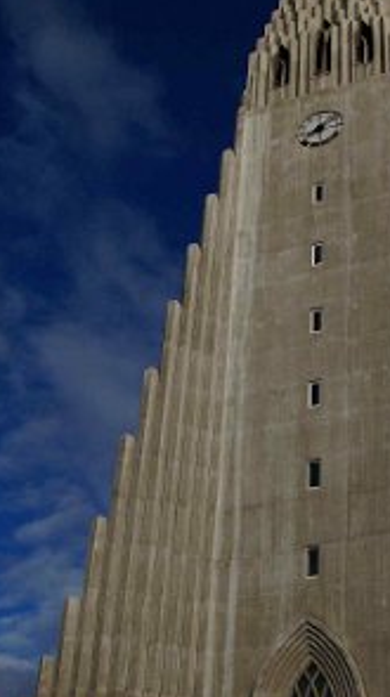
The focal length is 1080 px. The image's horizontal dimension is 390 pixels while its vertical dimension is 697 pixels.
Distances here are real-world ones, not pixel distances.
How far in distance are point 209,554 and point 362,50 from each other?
19.3 meters

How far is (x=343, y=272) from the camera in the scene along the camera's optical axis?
3198 cm

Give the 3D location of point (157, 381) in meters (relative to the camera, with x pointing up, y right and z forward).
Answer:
(-0.94, -1.05, 30.47)

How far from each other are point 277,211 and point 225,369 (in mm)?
6136

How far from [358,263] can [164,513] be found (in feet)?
31.4

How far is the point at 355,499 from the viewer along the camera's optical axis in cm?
2730

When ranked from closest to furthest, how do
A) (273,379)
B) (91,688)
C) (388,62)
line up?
(91,688), (273,379), (388,62)

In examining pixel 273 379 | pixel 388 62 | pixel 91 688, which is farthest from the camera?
pixel 388 62

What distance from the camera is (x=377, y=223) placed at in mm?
32420

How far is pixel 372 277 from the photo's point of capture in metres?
31.3

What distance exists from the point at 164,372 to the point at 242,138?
10.9 m

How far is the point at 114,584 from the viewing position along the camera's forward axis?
87.7ft

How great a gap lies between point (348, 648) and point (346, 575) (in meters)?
1.93

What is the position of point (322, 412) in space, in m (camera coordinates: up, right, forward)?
(-1.74, 3.50, 29.52)

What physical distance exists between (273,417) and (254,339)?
3.00 m

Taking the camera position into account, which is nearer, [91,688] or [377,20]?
[91,688]

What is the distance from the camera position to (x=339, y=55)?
38.1 metres

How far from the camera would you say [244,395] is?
31.2 metres

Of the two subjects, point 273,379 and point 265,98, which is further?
point 265,98

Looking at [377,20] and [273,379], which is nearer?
[273,379]

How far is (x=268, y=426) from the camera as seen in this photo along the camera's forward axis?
30.1m

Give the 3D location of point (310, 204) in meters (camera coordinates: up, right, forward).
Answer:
(4.47, 3.64, 34.42)

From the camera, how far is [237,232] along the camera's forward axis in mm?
35007
